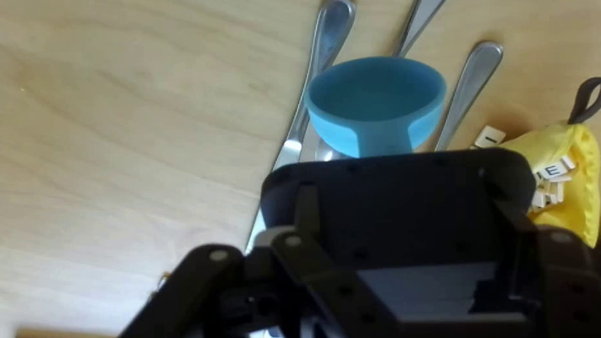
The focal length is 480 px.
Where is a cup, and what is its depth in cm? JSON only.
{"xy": [395, 88], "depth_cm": 22.6}
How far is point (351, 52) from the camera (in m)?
0.36
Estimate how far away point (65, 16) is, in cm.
33.4
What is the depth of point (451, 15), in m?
0.35
